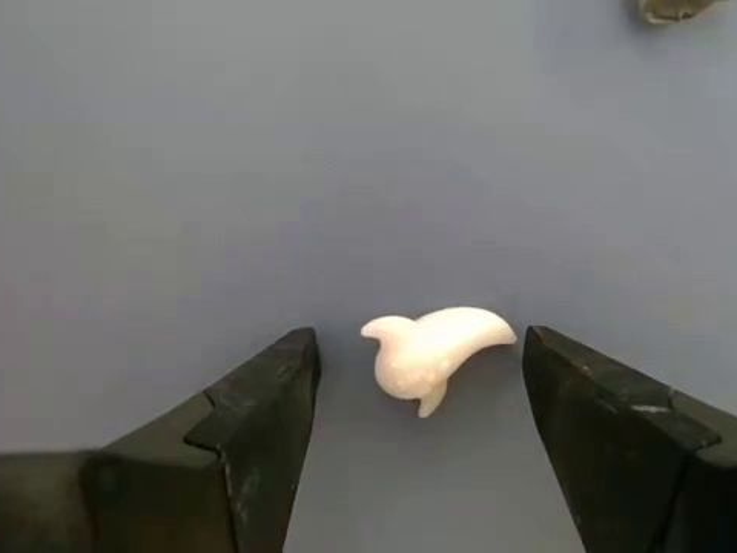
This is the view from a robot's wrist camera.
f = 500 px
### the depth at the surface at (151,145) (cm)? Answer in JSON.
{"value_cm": 9.9}

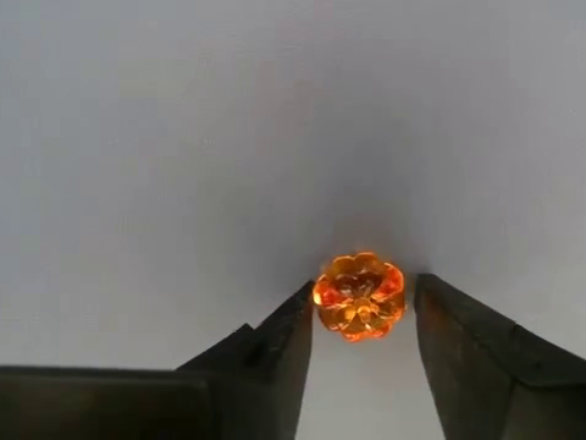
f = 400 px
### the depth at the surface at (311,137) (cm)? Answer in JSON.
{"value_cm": 9.4}

